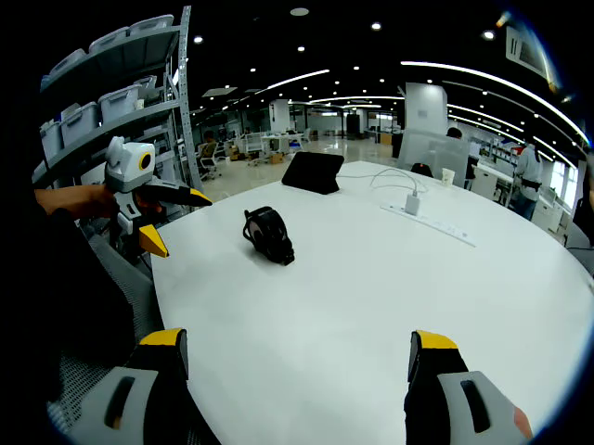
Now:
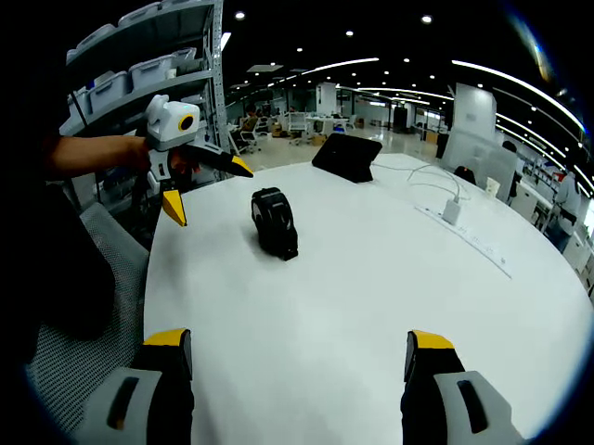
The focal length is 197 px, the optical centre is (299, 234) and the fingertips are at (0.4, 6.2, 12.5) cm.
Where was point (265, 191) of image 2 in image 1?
[260, 210]
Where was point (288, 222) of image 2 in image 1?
[283, 234]
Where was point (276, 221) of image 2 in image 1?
[274, 233]
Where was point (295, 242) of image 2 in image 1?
[290, 249]
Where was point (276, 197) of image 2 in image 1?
[271, 213]
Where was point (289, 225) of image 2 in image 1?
[284, 236]
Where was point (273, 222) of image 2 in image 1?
[272, 234]
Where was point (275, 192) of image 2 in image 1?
[268, 210]
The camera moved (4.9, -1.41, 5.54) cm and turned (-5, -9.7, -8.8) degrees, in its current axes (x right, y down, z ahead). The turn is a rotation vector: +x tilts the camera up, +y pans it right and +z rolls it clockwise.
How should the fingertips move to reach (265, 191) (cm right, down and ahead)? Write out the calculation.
Match in image 1: (260, 210)
Lens distortion: small
Corrected for the turn = (260, 210) rotated by (5, 9.7, 8.8) degrees = (299, 190)
Parallax in x = 299 - 265 = 34 px
Pixels from centre = 299 - 299 = 0 px
Depth = (focal length * move right - pixels from centre * move ahead) / parallax = (197 * 4.9 - 0 * 5.54) / 34 = (965.3 - 0) / 34 = 965.3 / 34 = 28.4 cm
Right of the camera ≈ -5.0 cm
Down from the camera ≈ -6.4 cm
From the fingertips = (right, down, depth) - fingertips = (-5.0, -6.4, 28.4) - (0.4, 6.2, 12.5) = (-5.4, -12.6, 15.9) cm
Between the fingers? no
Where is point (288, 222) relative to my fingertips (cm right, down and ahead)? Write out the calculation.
Match in image 1: (283, 234)
Lens distortion: small
Corrected for the turn = (283, 234) rotated by (5, 9.7, 8.8) degrees = (318, 217)
Parallax in x = 318 - 288 = 30 px
Pixels from centre = 318 - 299 = 19 px
Depth = (focal length * move right - pixels from centre * move ahead) / parallax = (197 * 4.9 - 19 * 5.54) / 30 = (965.3 - 105.26) / 30 = 860.04 / 30 = 28.7 cm
Right of the camera = (x - centre x) * depth / focal length = (288 - 299) * 28.7 / 197 = -1.6 cm
Down from the camera = (y - centre y) * depth / focal length = (222 - 234) * 28.7 / 197 = -1.7 cm
From the fingertips = (right, down, depth) - fingertips = (-1.6, -1.7, 28.7) - (0.4, 6.2, 12.5) = (-2.0, -7.9, 16.2) cm
Between the fingers? no
